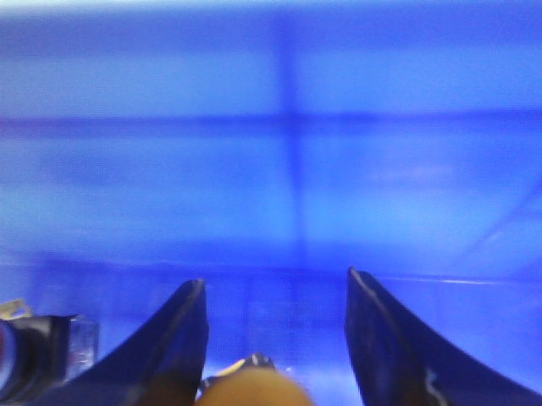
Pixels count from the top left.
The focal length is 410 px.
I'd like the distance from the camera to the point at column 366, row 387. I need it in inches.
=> about 4.5 inches
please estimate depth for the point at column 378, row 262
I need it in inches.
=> about 7.0 inches
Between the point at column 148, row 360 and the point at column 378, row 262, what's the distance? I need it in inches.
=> about 4.6 inches
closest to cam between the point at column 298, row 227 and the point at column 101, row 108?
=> the point at column 101, row 108
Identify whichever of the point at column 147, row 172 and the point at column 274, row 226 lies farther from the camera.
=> the point at column 274, row 226
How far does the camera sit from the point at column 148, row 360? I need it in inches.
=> about 3.3 inches
